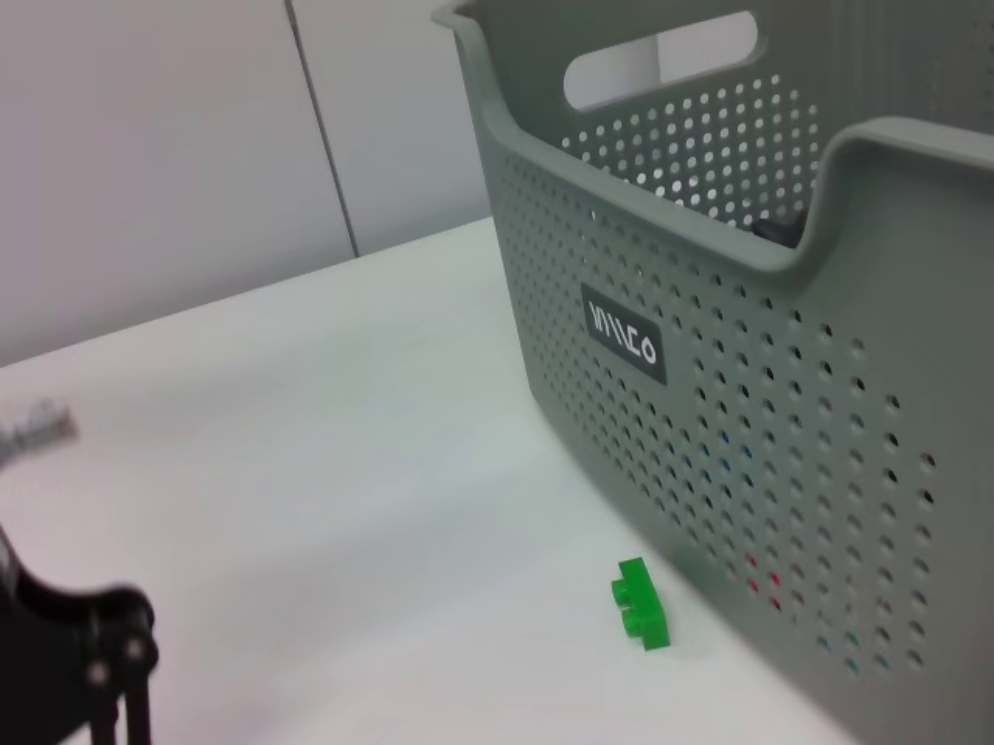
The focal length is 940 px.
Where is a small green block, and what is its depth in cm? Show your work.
Pixel: (643, 616)
Edge pixels: (623, 561), (654, 648)
Span in the image = √((654 - 623)² + (648 - 561)²) = 92 px
Actual span ≈ 3.3 cm
Distance from the camera = focal length × actual span / span in the image = 940 × 3.3 / 92 = 33.7 cm
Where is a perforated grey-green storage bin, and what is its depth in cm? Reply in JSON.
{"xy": [781, 407], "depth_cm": 24.3}
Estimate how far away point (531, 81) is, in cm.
43.9
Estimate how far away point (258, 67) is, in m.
0.645
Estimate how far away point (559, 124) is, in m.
0.454
